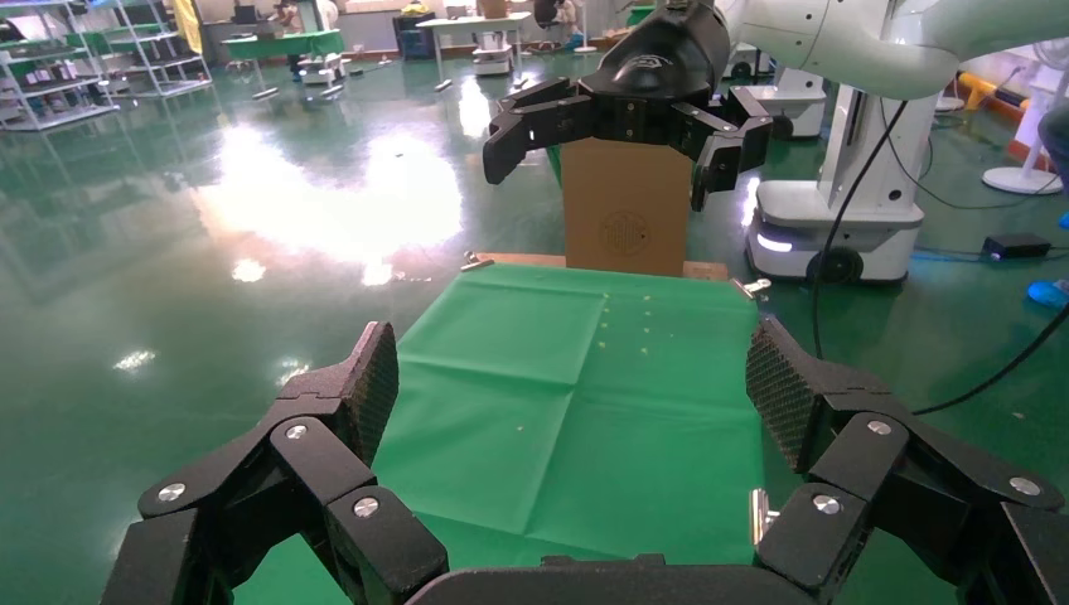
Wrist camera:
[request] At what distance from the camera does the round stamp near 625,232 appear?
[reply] 165.1 centimetres
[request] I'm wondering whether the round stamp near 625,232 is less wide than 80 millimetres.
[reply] no
